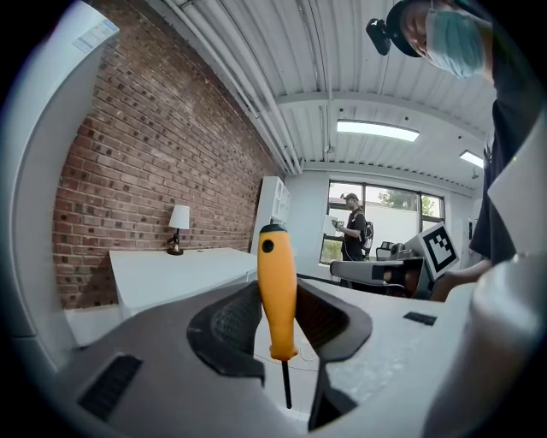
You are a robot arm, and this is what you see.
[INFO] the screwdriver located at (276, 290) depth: 8 cm
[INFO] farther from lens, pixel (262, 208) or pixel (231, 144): Pixel (262, 208)
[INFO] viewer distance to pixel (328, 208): 337 cm
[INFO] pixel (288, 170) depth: 323 cm
